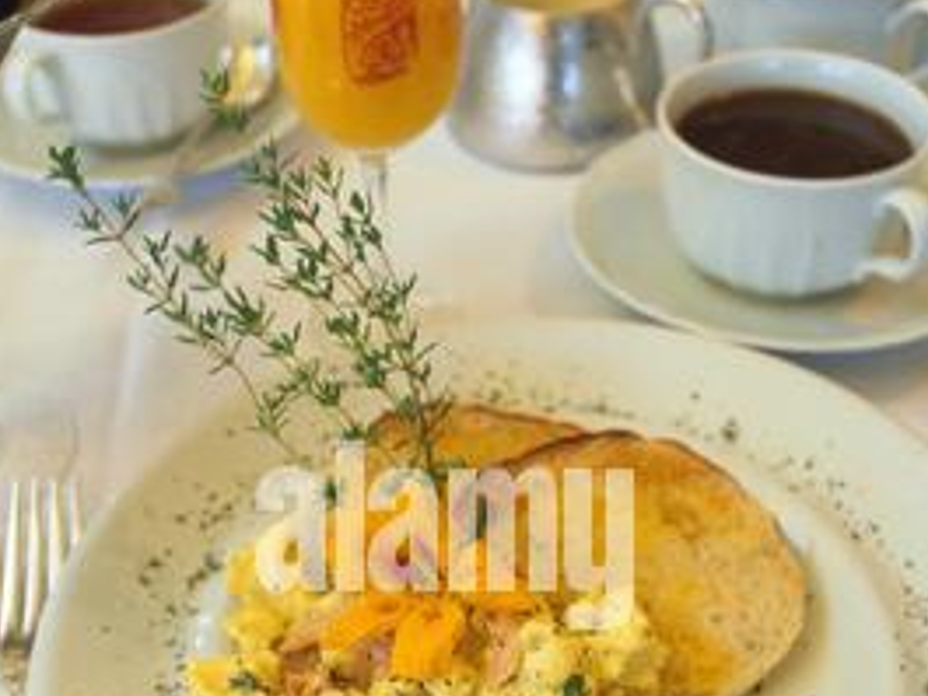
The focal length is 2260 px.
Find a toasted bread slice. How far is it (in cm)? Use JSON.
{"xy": [698, 564], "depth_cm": 67.6}
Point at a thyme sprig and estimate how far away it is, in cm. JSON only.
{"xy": [302, 267], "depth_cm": 64.4}
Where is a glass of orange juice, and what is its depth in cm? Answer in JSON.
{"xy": [365, 8], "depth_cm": 77.5}
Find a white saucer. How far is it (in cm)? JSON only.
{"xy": [103, 162], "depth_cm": 89.5}
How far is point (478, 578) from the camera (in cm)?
63.7
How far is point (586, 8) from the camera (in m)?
0.876
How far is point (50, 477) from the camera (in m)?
0.763
